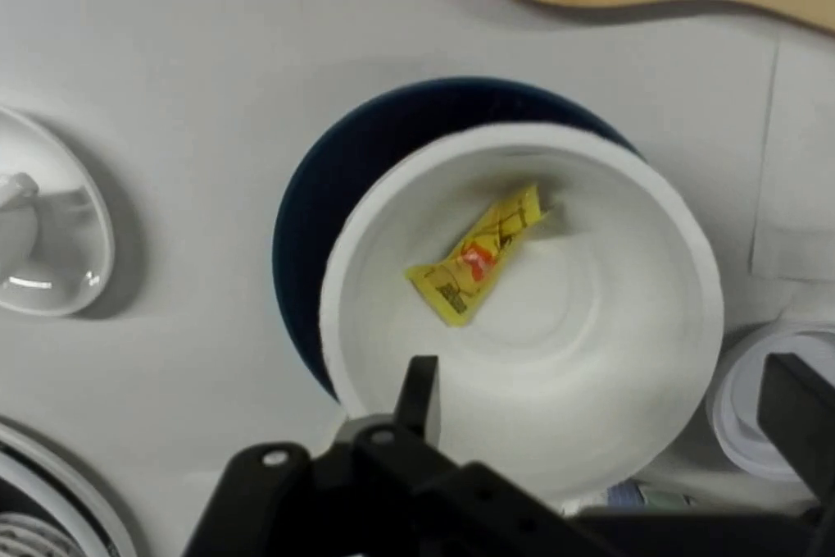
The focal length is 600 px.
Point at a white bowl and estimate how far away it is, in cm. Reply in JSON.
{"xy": [579, 362], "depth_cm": 28.8}
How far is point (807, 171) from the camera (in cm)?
29.5
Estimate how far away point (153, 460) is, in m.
0.417
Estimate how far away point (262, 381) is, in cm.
37.2
